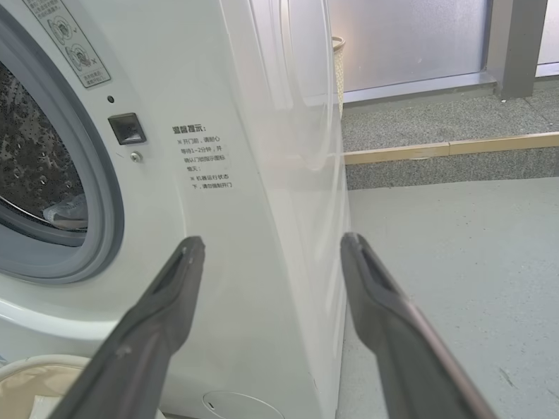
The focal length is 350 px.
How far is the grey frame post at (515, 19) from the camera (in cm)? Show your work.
Physical size ≈ 12.4 cm
Opposite edges: (491, 18), (543, 22)
Size in the image = sqrt((543 - 491)^2 + (22 - 18)^2) = 52 px
Distance = focal length * physical size / size in the image = 350 * 12.4 / 52 = 83.5 cm
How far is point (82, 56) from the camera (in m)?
0.22
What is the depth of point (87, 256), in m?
0.35
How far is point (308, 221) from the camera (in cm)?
34.2
